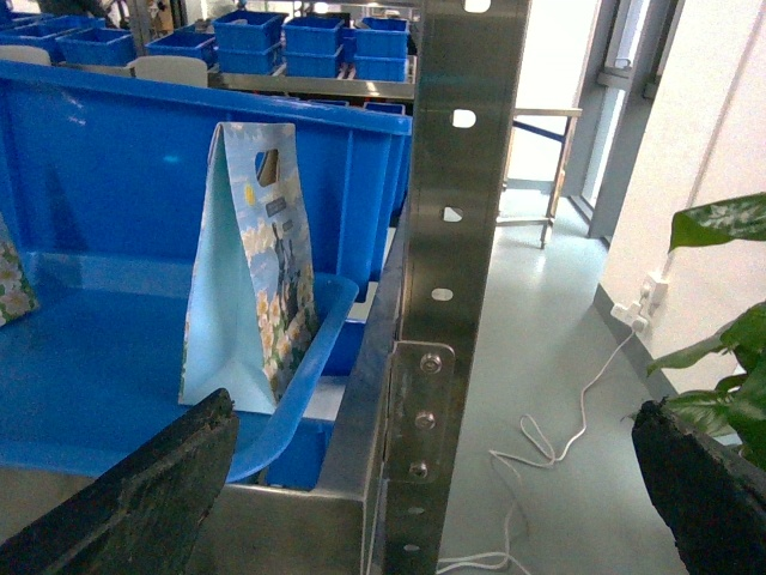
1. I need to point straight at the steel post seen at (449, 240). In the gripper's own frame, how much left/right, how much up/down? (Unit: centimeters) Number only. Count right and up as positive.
[2.1, -3.6]
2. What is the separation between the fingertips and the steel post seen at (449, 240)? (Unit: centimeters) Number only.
17.8
